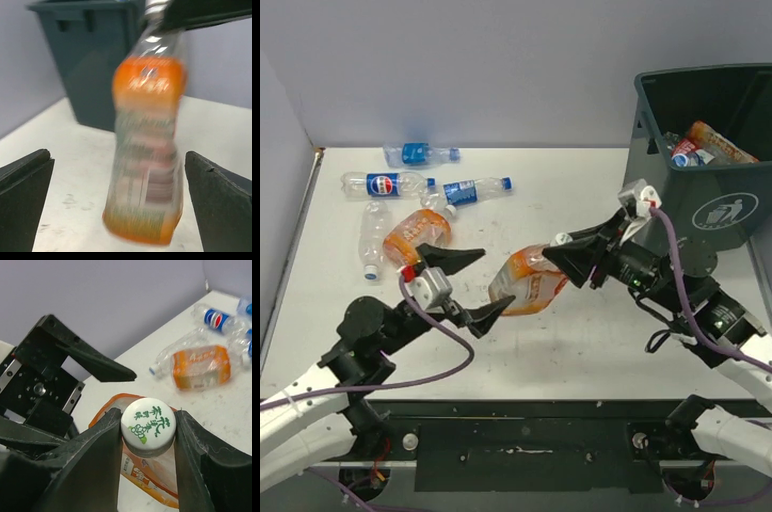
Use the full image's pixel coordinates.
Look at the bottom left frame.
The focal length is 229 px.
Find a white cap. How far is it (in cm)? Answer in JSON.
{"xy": [147, 425], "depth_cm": 11.6}
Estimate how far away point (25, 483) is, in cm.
4.1
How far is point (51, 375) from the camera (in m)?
0.261
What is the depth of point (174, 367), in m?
0.588
